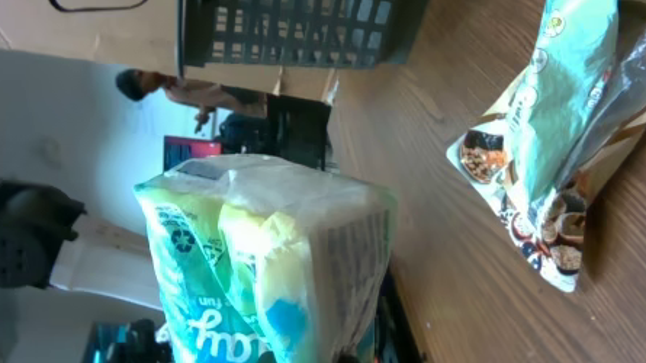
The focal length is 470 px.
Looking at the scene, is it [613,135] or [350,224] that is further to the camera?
[613,135]

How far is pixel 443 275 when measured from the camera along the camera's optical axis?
47.5cm

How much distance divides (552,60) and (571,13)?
23 millimetres

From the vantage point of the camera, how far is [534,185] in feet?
0.85

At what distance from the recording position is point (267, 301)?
8.0cm

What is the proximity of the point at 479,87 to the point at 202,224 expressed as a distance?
41.2 cm

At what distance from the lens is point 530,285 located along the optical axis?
343 mm

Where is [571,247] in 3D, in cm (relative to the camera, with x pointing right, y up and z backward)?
(14.5, -3.9, -27.1)

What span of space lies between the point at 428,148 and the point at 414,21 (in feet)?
0.53

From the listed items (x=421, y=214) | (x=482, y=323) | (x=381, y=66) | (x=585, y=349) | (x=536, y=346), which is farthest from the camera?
(x=381, y=66)

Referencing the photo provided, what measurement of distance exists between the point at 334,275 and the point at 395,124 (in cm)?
60.4

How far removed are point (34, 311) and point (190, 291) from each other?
4.37 m

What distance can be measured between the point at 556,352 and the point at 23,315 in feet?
14.09

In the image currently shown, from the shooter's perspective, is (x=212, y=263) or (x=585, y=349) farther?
(x=585, y=349)

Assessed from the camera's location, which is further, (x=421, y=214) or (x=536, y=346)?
(x=421, y=214)

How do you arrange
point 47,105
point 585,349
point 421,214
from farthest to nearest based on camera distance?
1. point 47,105
2. point 421,214
3. point 585,349

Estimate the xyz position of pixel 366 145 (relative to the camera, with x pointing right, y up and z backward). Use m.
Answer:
(0.073, 0.059, -0.798)

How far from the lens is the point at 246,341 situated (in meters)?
0.10

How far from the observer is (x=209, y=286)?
0.330 feet

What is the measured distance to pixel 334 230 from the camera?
8.5 centimetres

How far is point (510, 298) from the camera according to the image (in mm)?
364

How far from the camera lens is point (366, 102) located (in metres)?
0.83

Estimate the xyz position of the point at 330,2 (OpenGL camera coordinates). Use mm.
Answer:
(8, 201, -541)
